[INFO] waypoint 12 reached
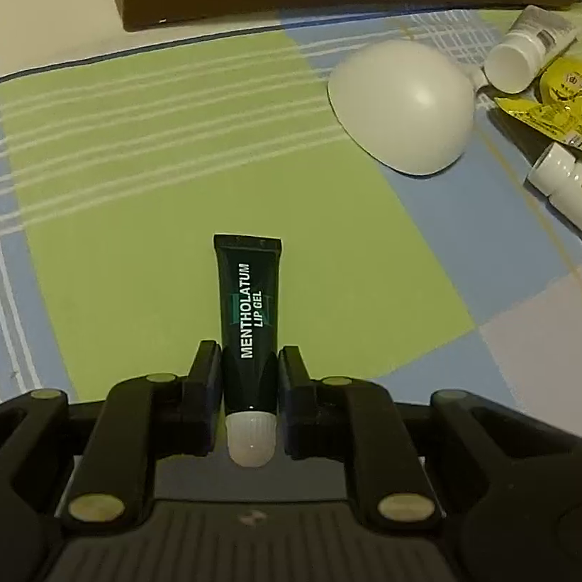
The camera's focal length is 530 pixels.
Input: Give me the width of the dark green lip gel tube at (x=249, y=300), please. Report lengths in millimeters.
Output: Looks like 14 mm.
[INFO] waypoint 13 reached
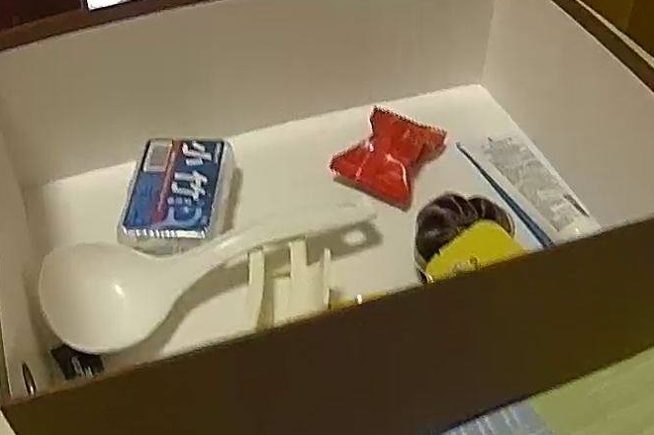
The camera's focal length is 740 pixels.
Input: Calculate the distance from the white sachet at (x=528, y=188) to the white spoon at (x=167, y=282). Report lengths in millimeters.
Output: I get 233 mm.
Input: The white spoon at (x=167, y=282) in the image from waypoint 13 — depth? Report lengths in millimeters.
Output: Approximately 384 mm.
